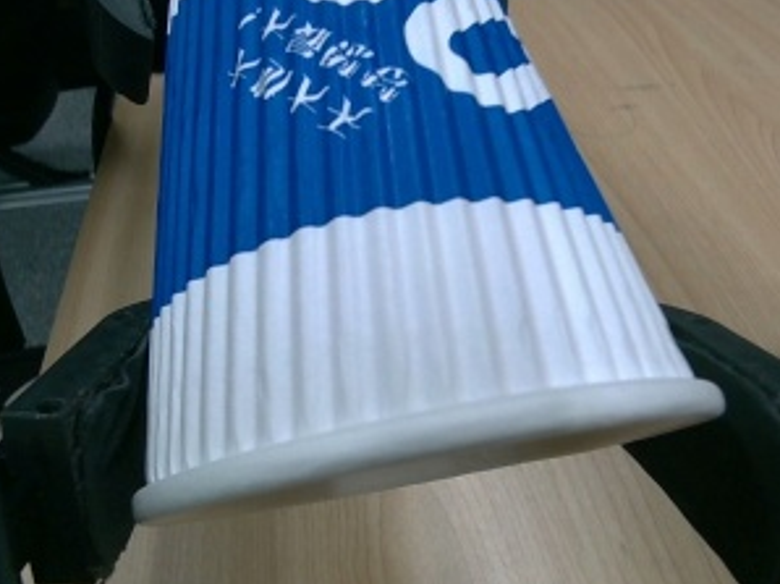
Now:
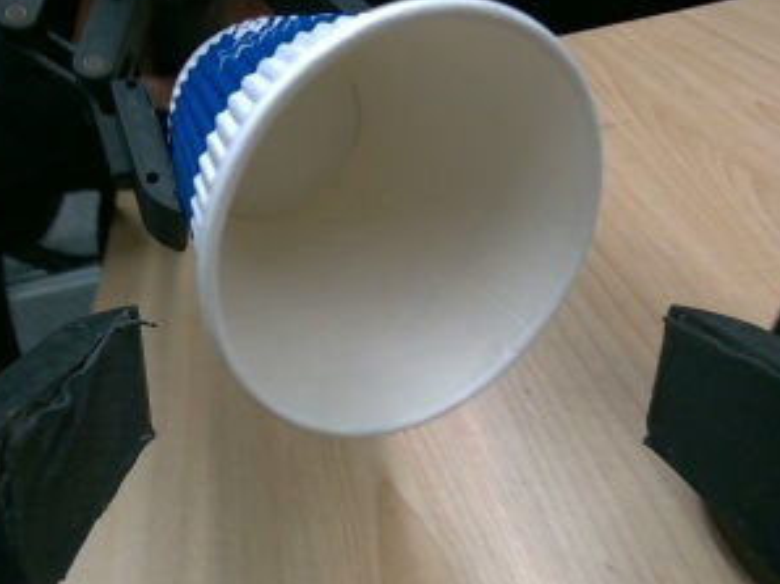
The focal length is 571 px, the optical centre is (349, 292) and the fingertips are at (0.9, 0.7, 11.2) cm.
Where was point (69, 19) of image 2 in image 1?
out of view
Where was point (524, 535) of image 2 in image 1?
[537, 507]
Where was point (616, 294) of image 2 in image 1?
[649, 264]
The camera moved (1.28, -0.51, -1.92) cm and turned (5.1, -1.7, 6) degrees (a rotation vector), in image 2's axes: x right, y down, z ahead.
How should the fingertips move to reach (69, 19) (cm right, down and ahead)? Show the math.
Match in image 1: out of view, so can't triangulate
Depth by eye ≈ 15.5 cm
Right of the camera = (x - centre x) * depth / focal length = (69 - 349) * 15.5 / 571 = -7.6 cm
Down from the camera = (y - centre y) * depth / focal length = (19 - 292) * 15.5 / 571 = -7.4 cm
Offset = (right, down, depth) - fingertips = (-7.6, -7.4, 15.5) - (0.9, 0.7, 11.2) = (-8.5, -8.1, 4.3) cm
Would the fingertips close on that exact spot? no
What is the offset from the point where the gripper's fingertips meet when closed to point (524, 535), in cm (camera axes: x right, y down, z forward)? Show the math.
Match in image 1: (537, 507)
Lens distortion: small
Corrected for the turn = (537, 507) rotated by (-5.1, 1.7, -6) degrees = (589, 547)
Parallax in x = 589 - 524 = 65 px
Pixels from centre = 589 - 349 = 240 px
Depth = (focal length * move right - pixels from centre * move ahead) / parallax = (571 * 1.28 - 240 * (-1.92)) / 65 = (730.88 - (-460.8)) / 65 = 1191.68 / 65 = 18.3 cm
Right of the camera = (x - centre x) * depth / focal length = (524 - 349) * 18.3 / 571 = 5.6 cm
Down from the camera = (y - centre y) * depth / focal length = (535 - 292) * 18.3 / 571 = 7.8 cm
Offset = (right, down, depth) - fingertips = (5.6, 7.8, 18.3) - (0.9, 0.7, 11.2) = (4.7, 7.1, 7.1) cm
Would the fingertips close on that exact spot? no
